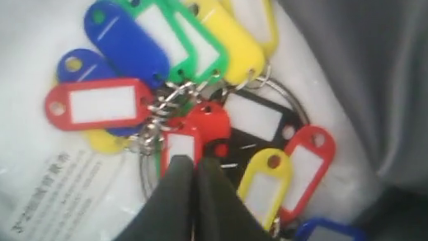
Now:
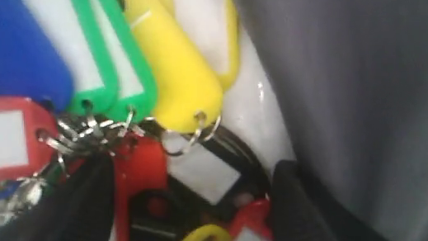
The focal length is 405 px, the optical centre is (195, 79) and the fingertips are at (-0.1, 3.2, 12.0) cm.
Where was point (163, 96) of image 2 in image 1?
[226, 61]
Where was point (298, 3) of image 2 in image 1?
out of view
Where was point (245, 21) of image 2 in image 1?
out of view
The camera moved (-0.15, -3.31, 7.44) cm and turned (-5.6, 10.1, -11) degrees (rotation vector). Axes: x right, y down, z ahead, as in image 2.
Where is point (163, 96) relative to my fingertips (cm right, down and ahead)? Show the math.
Match in image 1: (226, 61)
Lens distortion: small
Corrected for the turn = (226, 61) rotated by (5.6, -10.1, 11) degrees = (161, 21)
Parallax in y = 21 - 96 = -75 px
Pixels from centre = 21 - 79 = -58 px
Depth = (focal length * move down - pixels from centre * move ahead) / parallax = (405 * (-3.31) - (-58) * 7.44) / (-75) = (-1340.55 - (-431.52)) / (-75) = -909.03 / (-75) = 12.1 cm
Right of the camera = (x - centre x) * depth / focal length = (163 - 195) * 12.1 / 405 = -1.0 cm
Down from the camera = (y - centre y) * depth / focal length = (96 - 79) * 12.1 / 405 = 0.5 cm
Offset = (right, down, depth) - fingertips = (-1.0, 0.5, 12.1) - (-0.1, 3.2, 12.0) = (-0.9, -2.7, 0.1) cm
Between the fingers? no
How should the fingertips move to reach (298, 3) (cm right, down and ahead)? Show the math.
Match in image 1: out of view, so can't triangulate
Estimated depth ~ 10.6 cm
Right of the camera = (x - centre x) * depth / focal length = (298 - 195) * 10.6 / 405 = 2.7 cm
Down from the camera = (y - centre y) * depth / focal length = (3 - 79) * 10.6 / 405 = -2.0 cm
Offset = (right, down, depth) - fingertips = (2.7, -2.0, 10.6) - (-0.1, 3.2, 12.0) = (2.8, -5.2, -1.4) cm
Between the fingers? no
